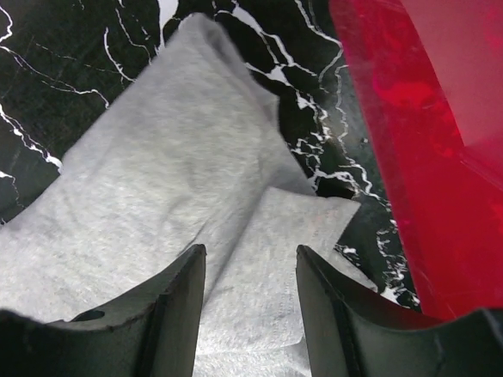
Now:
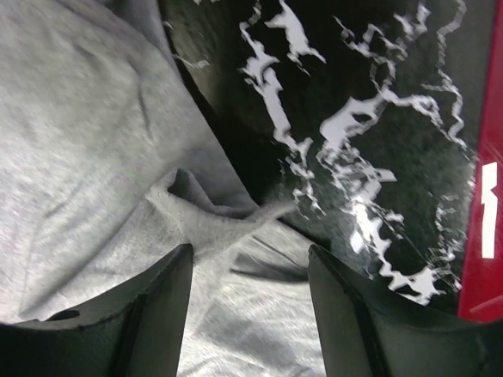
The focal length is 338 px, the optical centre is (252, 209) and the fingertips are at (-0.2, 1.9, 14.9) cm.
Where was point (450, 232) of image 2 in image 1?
[392, 257]
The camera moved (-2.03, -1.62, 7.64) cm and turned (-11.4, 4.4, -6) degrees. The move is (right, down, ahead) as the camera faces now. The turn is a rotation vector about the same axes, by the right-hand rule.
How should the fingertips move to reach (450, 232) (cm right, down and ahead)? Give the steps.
In image 1: (392, 257)
Lens distortion: small
With the camera's turn undone = (392, 257) rotated by (11.4, -4.4, 6) degrees = (359, 202)
Shift in x = 359 - 450 = -91 px
Pixels from centre = 359 - 252 = 107 px
Depth = (focal length · move right - pixels from centre · move ahead) / shift = (338 · (-2.03) - 107 · 7.64) / (-91) = (-686.14 - 817.48) / (-91) = -1503.62 / (-91) = 16.5 cm
Right of the camera = (x - centre x) · depth / focal length = (450 - 252) · 16.5 / 338 = 9.7 cm
Down from the camera = (y - centre y) · depth / focal length = (232 - 209) · 16.5 / 338 = 1.1 cm
From the fingertips = (right, down, depth) - fingertips = (9.7, 1.1, 16.5) - (-0.2, 1.9, 14.9) = (9.9, -0.8, 1.6) cm
Between the fingers? no
